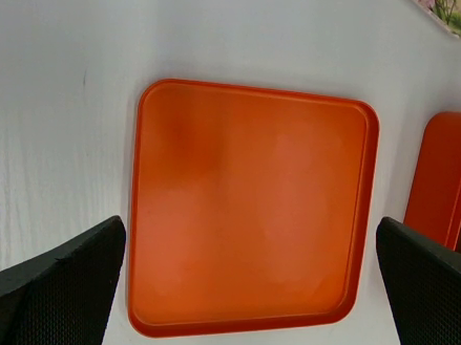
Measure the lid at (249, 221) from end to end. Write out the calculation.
True span ≈ 18.8 cm
Edges: (240, 330), (261, 89)
Span in the image = √((261 - 240)² + (330 - 89)²) = 242 px
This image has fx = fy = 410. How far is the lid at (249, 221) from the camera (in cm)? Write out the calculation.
Distance = focal length · true span / span in the image = 410 · 18.8 / 242 = 31.9 cm
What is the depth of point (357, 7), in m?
0.314
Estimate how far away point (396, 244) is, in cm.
13.1
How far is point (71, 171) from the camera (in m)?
0.268
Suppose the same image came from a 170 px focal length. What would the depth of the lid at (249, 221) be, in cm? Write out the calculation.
Distance = focal length · true span / span in the image = 170 · 18.8 / 242 = 13.2 cm
